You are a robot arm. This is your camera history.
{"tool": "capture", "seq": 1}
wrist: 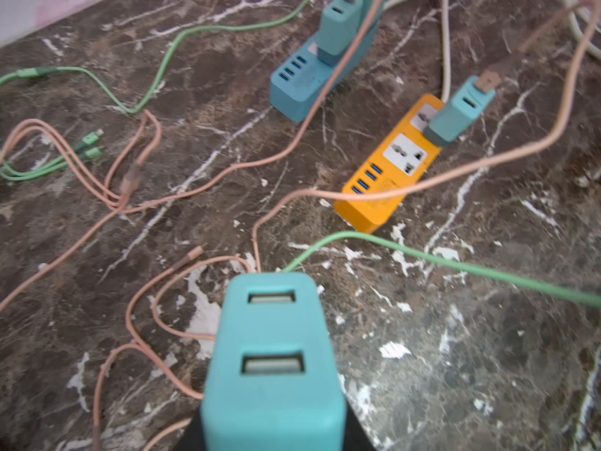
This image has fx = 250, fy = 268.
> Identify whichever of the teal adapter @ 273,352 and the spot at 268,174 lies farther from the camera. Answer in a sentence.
Checking the teal adapter @ 273,352 against the spot at 268,174, the farther from the camera turns out to be the spot at 268,174.
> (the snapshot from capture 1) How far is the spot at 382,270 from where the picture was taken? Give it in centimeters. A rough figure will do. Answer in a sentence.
The range from the camera to the spot at 382,270 is 26 centimetres.
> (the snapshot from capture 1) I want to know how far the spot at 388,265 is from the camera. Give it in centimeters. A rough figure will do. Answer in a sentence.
The spot at 388,265 lies at roughly 26 centimetres from the camera.
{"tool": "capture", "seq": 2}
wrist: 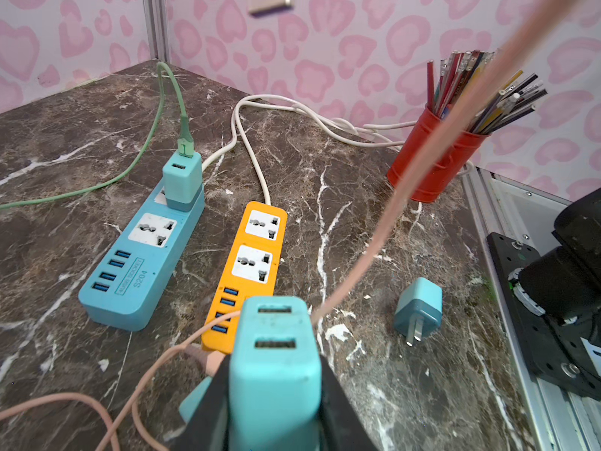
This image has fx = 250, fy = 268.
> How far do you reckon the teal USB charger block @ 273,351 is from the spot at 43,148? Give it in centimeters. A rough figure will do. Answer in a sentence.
The Euclidean distance from the teal USB charger block @ 273,351 to the spot at 43,148 measures 42 centimetres.
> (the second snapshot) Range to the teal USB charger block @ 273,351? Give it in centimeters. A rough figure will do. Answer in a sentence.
The teal USB charger block @ 273,351 has a depth from the camera of 7 centimetres.
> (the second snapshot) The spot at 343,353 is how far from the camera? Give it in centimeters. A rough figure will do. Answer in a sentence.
As far as I can tell, the spot at 343,353 is 24 centimetres from the camera.
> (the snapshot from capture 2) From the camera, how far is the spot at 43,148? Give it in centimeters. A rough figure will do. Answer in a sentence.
The estimated depth of the spot at 43,148 from the camera is 29 centimetres.
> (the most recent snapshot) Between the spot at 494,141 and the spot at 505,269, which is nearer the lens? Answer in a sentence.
Of the spot at 505,269 and the spot at 494,141, the camera is closer to the spot at 505,269.
